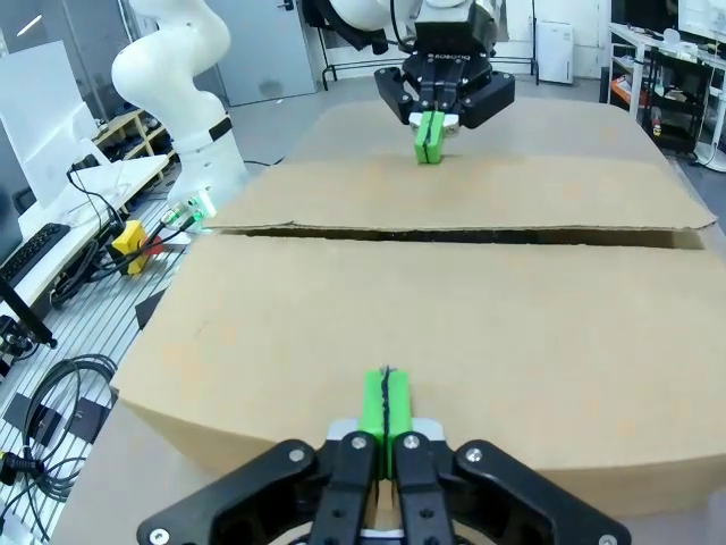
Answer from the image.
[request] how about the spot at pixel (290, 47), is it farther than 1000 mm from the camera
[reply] Yes.
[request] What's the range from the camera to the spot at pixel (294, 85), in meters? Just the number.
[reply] 3.499
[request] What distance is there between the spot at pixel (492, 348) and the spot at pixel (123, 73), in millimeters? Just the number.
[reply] 617
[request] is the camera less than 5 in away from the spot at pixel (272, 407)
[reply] No.
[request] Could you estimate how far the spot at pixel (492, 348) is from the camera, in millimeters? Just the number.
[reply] 179
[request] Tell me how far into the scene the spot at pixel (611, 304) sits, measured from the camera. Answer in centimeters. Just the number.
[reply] 18.2
